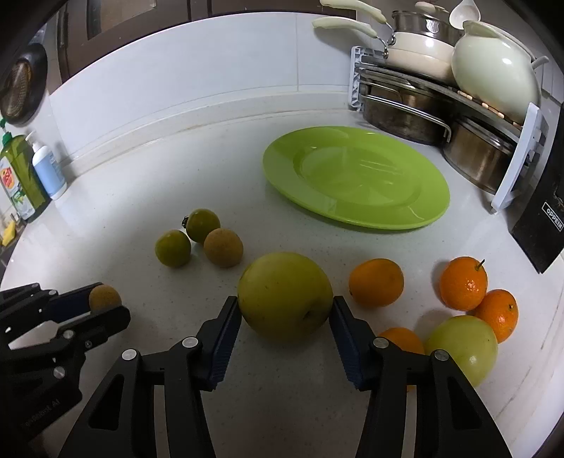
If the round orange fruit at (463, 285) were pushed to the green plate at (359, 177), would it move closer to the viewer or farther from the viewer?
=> farther
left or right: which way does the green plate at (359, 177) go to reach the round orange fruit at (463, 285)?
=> right
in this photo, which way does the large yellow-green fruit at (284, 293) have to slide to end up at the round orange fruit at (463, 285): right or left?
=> right
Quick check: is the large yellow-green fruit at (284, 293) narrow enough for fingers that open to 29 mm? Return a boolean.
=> False
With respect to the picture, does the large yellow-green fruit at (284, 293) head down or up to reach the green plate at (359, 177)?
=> up
